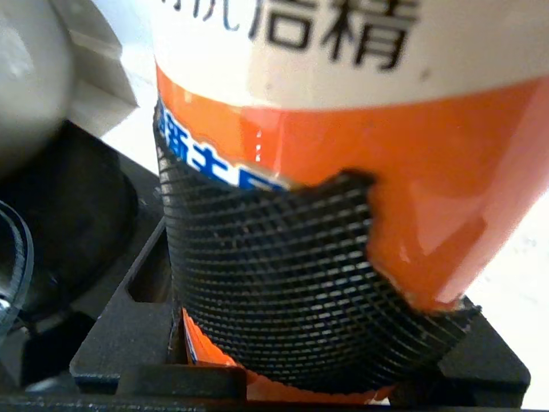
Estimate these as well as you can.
> So how far away from us is point (199, 237) in this picture, in mm?
Point (199, 237) sits about 63 mm away.
> Which of the two, point (196, 304) or point (47, 124), is further from the camera?
Probably point (47, 124).
> Distance from camera to point (200, 274): does it exceed 31 mm? (yes/no)
Yes
> Camera distance of point (122, 308), in mm?
Roughly 82 mm.
> Roughly how far is point (47, 124) from point (487, 389) in the actual scene, in mm?
Best guess: 306 mm.
